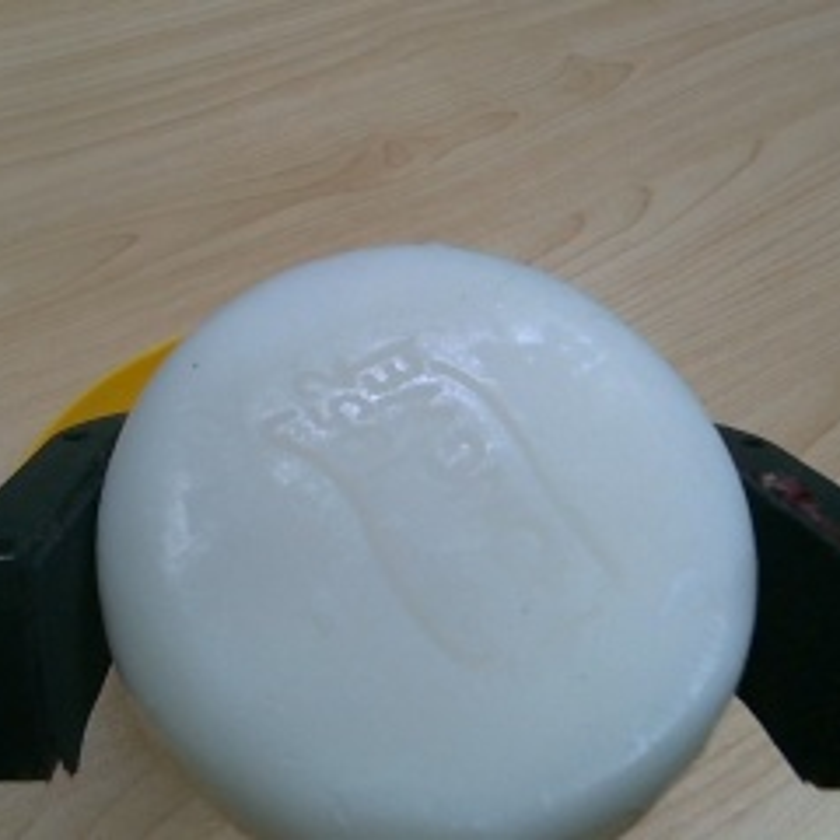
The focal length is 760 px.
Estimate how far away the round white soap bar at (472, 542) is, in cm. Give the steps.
True span: about 6.1 cm
Edges: (99, 542), (750, 542)
Span in pixels = 750 - 99 = 651 px
Distance from the camera = focal length * true span / span in pixels = 760 * 6.1 / 651 = 7.1 cm
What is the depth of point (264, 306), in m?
0.08
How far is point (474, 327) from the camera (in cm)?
7.4
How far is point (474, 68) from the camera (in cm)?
32.4
